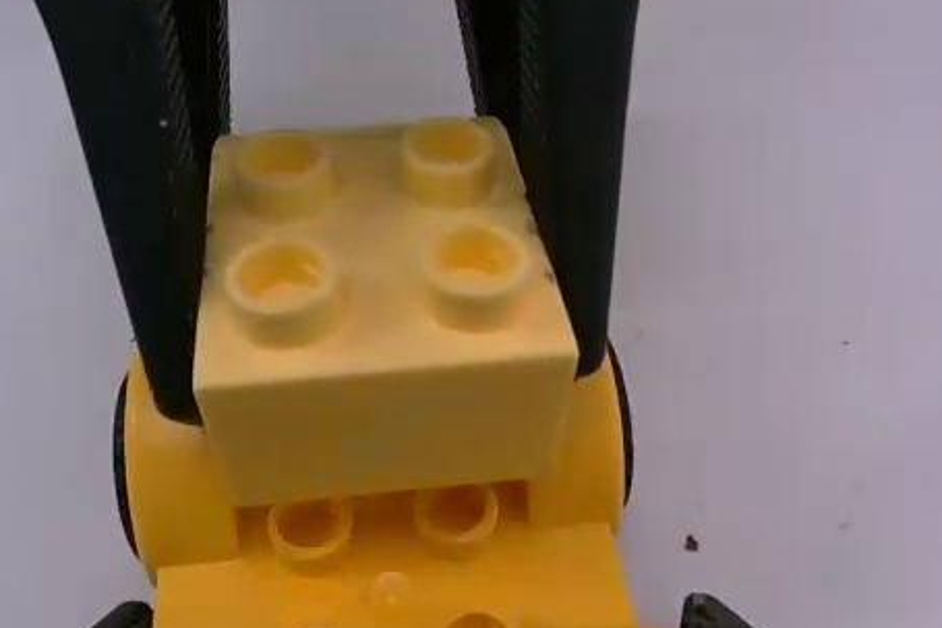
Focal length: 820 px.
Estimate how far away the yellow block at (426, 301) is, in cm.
7.3
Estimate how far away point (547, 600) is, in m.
0.085
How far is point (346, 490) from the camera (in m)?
0.080
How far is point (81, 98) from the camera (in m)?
0.067
